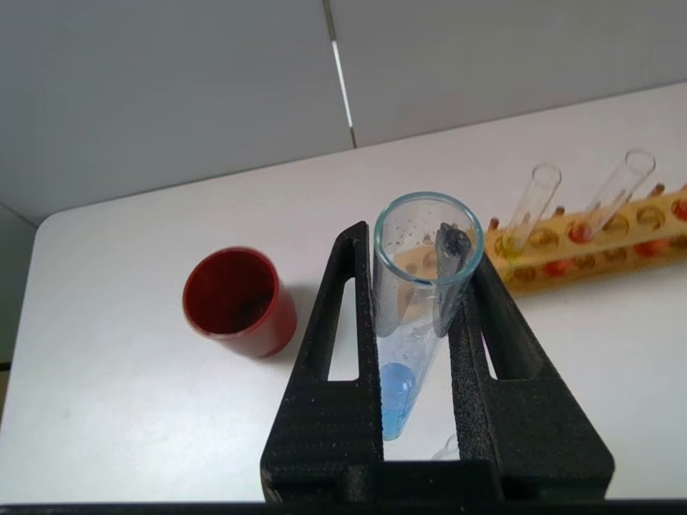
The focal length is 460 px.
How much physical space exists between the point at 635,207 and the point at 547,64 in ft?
0.62

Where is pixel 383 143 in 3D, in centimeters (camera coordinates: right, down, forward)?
(4.9, -13.6, 54.8)

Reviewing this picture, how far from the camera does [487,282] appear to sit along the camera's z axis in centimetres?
10.4

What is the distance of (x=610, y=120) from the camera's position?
20.16 inches

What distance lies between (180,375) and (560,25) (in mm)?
497

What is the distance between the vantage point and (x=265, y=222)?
526 millimetres

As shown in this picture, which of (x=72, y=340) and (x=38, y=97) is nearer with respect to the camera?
(x=38, y=97)

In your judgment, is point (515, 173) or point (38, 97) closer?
point (38, 97)

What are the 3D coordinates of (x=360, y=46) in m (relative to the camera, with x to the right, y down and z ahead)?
(0.016, -0.192, 0.416)

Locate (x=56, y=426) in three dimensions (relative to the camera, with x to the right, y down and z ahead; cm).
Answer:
(-27.6, 16.3, 45.8)

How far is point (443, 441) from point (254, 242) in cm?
28.3

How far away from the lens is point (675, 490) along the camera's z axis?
0.35 meters

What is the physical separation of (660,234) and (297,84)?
34.7cm

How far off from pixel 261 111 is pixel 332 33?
4.51 inches

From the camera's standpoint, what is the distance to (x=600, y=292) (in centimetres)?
43.0

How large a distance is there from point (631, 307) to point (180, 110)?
47.3 centimetres

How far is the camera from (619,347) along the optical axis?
1.329 feet

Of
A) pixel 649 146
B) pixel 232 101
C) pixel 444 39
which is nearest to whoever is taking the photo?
pixel 444 39

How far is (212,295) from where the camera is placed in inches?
16.91

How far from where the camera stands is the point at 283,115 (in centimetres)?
48.4

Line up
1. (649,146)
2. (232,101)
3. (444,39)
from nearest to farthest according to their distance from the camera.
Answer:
(444,39) → (232,101) → (649,146)

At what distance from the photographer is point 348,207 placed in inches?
20.38
